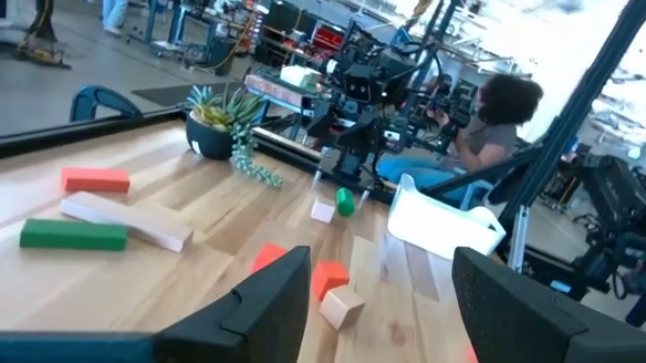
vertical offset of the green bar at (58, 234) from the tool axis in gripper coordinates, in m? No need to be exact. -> down: 0.08 meters
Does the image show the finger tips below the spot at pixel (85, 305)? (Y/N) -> N
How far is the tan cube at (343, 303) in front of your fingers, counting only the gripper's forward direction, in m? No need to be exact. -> about 0.20 meters
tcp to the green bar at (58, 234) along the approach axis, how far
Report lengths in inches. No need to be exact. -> about 7 inches
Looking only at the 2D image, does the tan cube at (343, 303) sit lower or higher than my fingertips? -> lower
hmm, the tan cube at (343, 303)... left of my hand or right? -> left
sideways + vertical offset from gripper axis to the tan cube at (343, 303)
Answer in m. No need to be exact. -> left: 0.02 meters / down: 0.16 meters
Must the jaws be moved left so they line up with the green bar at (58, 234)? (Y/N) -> Y
